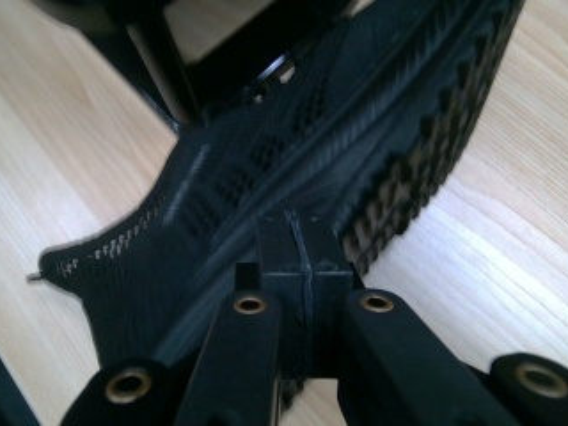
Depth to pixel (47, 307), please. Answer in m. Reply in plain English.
The range from the camera to pixel (47, 307) is 0.196 meters.
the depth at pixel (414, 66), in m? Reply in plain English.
Along the camera's viewing axis, pixel (414, 66) is 0.131 meters out.
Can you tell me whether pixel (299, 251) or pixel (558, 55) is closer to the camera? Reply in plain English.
Between pixel (299, 251) and pixel (558, 55), the one that comes first in depth is pixel (299, 251).
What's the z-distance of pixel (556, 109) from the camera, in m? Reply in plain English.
The distance between the camera and pixel (556, 109) comes out to 0.222 meters.
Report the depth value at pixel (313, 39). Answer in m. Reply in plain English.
Pixel (313, 39) has a depth from the camera of 0.230 meters.
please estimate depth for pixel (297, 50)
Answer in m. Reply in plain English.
The range from the camera to pixel (297, 50) is 0.227 meters.
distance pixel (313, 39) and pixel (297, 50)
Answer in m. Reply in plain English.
The vector from pixel (313, 39) to pixel (297, 50) has a length of 0.012 meters.
